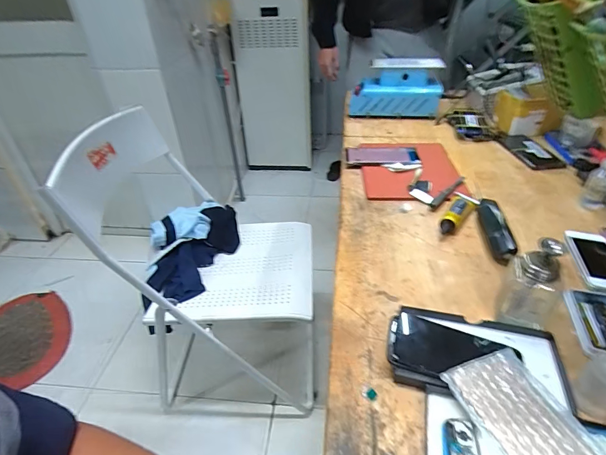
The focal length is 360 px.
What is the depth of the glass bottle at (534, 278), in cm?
41.9
